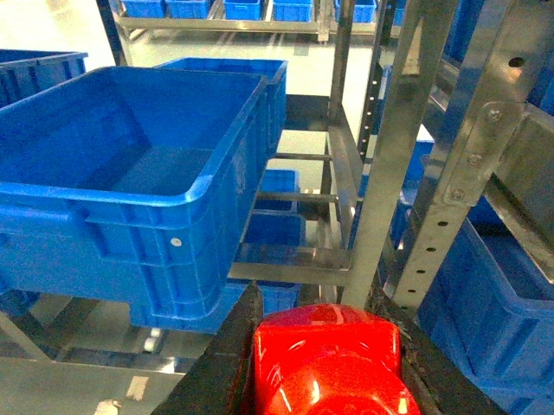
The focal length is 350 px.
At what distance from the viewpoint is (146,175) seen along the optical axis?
0.647 meters

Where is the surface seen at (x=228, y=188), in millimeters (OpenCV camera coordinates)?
(-62, -33, 403)

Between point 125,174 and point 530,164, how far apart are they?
61.8cm

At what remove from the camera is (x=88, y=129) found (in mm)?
614

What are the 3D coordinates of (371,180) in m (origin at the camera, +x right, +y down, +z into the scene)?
(0.097, -0.040, 0.375)

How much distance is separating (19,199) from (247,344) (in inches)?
12.55

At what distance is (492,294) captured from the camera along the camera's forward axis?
0.480 meters

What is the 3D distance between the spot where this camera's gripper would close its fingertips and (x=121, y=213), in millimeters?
246

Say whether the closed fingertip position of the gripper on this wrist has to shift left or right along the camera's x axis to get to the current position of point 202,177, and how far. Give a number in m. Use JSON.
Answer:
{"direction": "left", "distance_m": 0.083}

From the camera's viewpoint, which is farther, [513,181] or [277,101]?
[277,101]

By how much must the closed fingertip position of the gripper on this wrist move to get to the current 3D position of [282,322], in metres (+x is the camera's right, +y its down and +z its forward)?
(-0.009, 0.001, -0.022)

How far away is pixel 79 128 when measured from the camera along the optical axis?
0.591 metres

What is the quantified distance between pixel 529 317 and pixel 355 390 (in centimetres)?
47.8

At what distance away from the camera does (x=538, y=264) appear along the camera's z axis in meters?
0.328

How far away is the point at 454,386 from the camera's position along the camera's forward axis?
0.211 ft

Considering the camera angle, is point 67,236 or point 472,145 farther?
point 472,145

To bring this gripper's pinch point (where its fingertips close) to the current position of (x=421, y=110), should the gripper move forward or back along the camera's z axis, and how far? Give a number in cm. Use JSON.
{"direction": "forward", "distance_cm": 21.3}

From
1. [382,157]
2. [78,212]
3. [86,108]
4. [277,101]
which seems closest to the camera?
[78,212]

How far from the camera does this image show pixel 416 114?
1.041 ft

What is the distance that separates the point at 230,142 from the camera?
0.393 metres

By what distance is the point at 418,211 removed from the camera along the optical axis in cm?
46.3

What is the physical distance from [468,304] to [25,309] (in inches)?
34.32

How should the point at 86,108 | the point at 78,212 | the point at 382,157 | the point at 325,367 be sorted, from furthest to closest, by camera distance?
the point at 86,108 → the point at 382,157 → the point at 78,212 → the point at 325,367

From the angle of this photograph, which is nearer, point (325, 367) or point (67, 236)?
point (325, 367)

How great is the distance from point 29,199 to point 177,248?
130 mm

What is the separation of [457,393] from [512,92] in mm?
350

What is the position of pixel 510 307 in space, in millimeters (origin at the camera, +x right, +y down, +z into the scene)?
(288, 114, 434)
